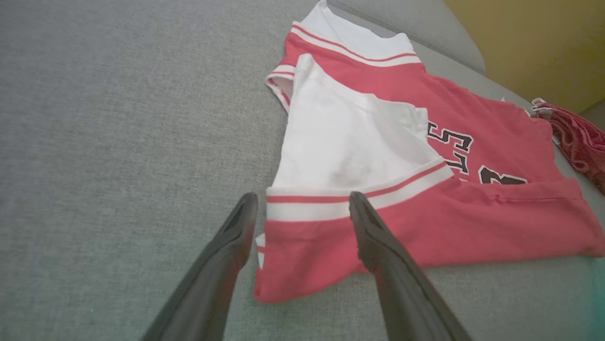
does the surface at (74, 187) exceed 6.1 cm in distance from the camera Answer: yes
Is it the surface at (131, 29) or the surface at (121, 173) that's closer to the camera? Answer: the surface at (121, 173)
Can you tell how far the surface at (332, 45) is from the camera? Answer: approx. 22.5 cm
How far off is the surface at (173, 192) from whoever took this picture? Answer: approx. 12.7 cm
How far does the surface at (112, 105) lie from the point of view of this shot? Answer: approx. 13.5 cm
What's the range from the camera to the surface at (73, 137)? Answer: approx. 12.0 cm
